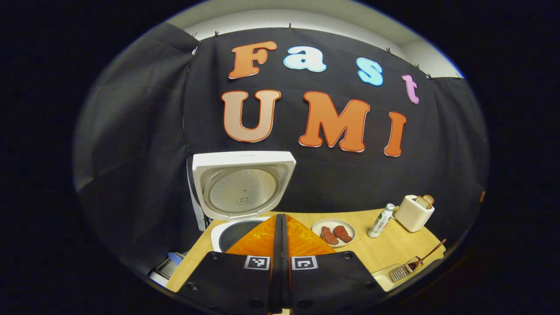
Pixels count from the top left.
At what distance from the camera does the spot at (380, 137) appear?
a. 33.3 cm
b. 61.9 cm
b
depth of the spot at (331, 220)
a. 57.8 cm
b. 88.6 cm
a
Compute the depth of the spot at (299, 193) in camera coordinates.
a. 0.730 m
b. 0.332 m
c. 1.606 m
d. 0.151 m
a
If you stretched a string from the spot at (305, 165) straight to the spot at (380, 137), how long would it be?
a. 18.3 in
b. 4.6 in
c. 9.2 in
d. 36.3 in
a
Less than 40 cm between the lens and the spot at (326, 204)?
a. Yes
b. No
b
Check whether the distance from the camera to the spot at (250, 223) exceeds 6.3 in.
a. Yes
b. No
a
